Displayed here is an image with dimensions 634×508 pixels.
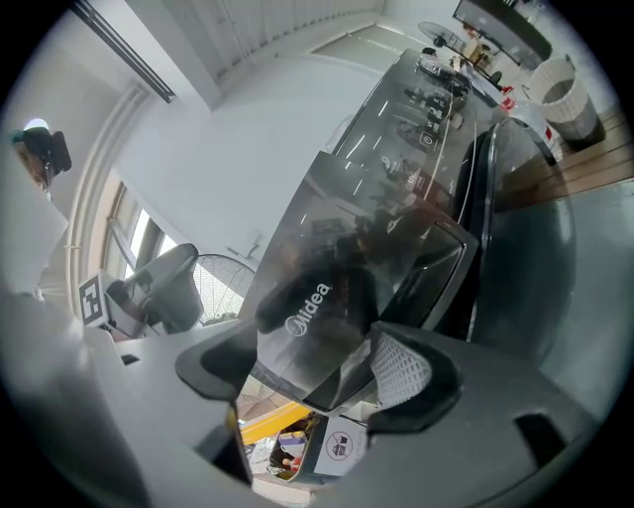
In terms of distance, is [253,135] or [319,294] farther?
[253,135]

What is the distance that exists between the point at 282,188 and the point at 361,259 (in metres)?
0.920

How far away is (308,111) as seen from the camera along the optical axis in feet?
3.047

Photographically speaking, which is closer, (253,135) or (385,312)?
(385,312)

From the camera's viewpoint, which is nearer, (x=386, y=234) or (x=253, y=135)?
(x=386, y=234)

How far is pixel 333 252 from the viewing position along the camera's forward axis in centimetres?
11.0

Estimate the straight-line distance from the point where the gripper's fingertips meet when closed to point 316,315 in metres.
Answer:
0.009

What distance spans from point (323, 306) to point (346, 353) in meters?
0.047

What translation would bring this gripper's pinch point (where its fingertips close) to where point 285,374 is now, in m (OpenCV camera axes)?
(-0.022, 0.067, 0.009)

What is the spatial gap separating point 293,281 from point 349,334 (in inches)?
2.42

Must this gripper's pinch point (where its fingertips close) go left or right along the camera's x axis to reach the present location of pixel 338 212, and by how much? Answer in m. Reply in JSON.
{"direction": "right", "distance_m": 0.023}

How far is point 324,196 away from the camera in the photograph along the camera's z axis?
111 millimetres

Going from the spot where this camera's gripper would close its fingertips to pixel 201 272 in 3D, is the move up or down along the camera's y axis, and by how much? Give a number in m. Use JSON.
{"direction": "down", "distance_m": 0.109}

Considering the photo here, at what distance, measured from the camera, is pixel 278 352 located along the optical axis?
11.6 centimetres

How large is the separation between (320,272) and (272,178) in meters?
0.971

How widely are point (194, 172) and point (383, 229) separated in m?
1.465

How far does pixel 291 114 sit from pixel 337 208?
1.317 m

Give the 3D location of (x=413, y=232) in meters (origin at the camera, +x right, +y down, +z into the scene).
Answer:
(0.073, -0.011, 0.101)

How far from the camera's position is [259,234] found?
35.23 inches

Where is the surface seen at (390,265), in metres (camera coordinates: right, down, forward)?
(0.055, 0.013, 0.104)

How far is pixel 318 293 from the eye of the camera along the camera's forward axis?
0.112 metres

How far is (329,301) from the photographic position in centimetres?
11.0

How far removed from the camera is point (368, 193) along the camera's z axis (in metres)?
0.106

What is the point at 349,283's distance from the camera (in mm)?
108

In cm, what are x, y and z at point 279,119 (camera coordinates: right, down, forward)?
(-28.3, -99.1, 93.2)
